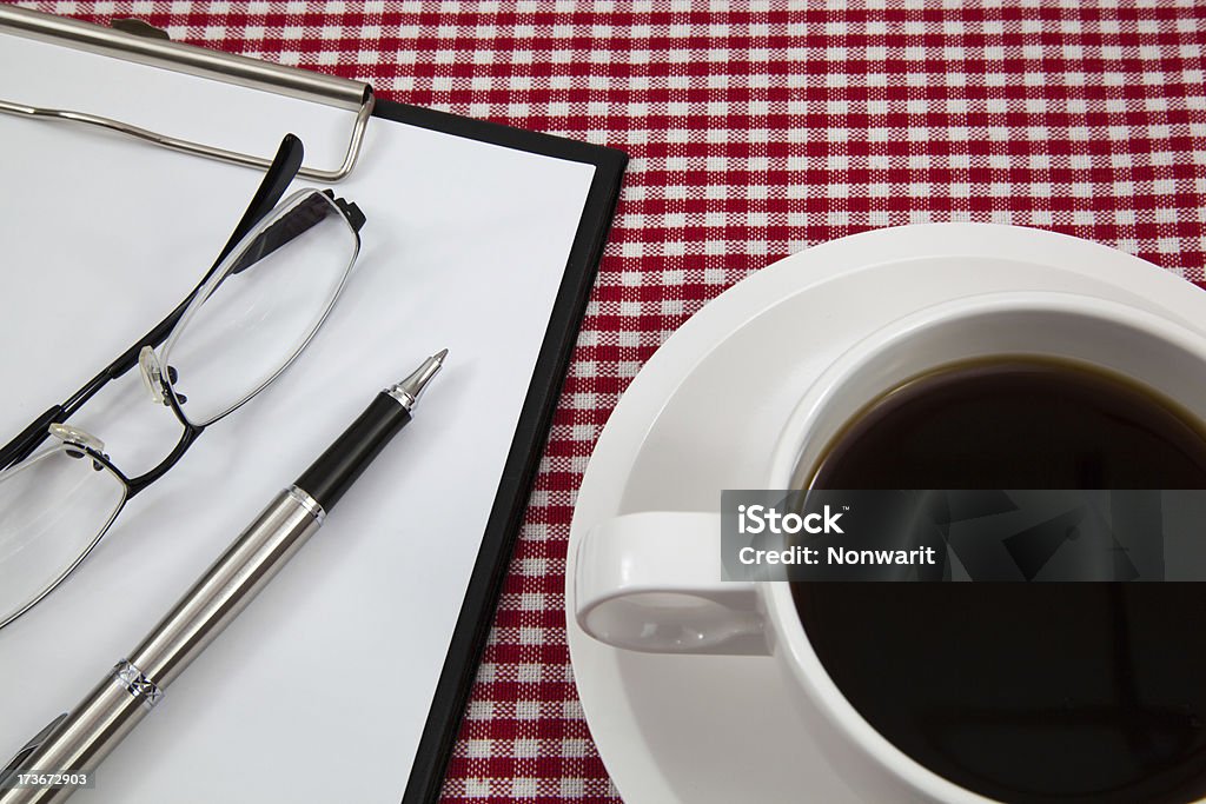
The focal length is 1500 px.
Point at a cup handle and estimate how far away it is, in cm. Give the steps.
Position in the image: (663, 589)
Endpoints: (580, 552), (764, 630)
Size in pixels = √((764 − 580)² + (630 − 552)²) = 200 px
Real size ≈ 3.3 cm
Depth = focal length × real size / size in pixels = 1500 × 3.3 / 200 = 24.8 cm
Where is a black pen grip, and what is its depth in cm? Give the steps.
Position in the image: (353, 451)
Endpoints: (311, 496), (398, 402)
Size in pixels = √((398 − 311)² + (496 − 402)²) = 128 px
Real size ≈ 2.8 cm
Depth = focal length × real size / size in pixels = 1500 × 2.8 / 128 = 32.8 cm
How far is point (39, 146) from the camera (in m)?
0.367
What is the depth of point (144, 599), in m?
0.324
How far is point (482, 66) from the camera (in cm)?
37.7
